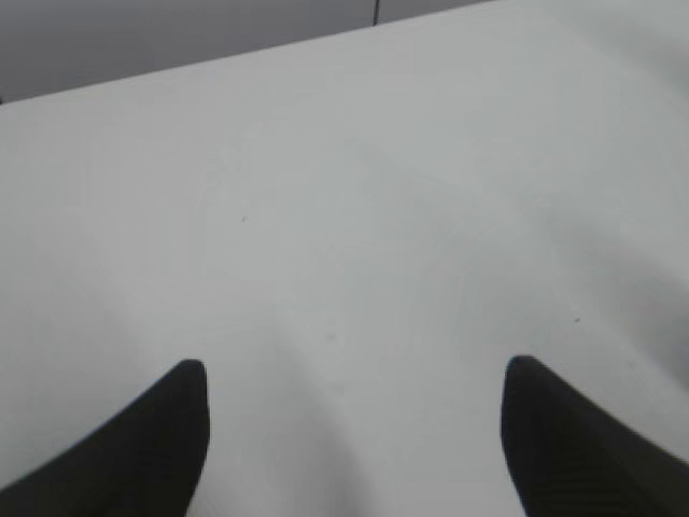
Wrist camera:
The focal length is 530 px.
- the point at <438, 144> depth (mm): 432
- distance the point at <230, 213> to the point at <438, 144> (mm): 179
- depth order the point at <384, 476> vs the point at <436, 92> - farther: point at <436, 92>
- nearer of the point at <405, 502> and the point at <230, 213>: point at <405, 502>
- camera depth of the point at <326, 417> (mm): 282
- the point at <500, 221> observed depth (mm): 378
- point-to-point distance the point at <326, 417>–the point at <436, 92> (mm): 317
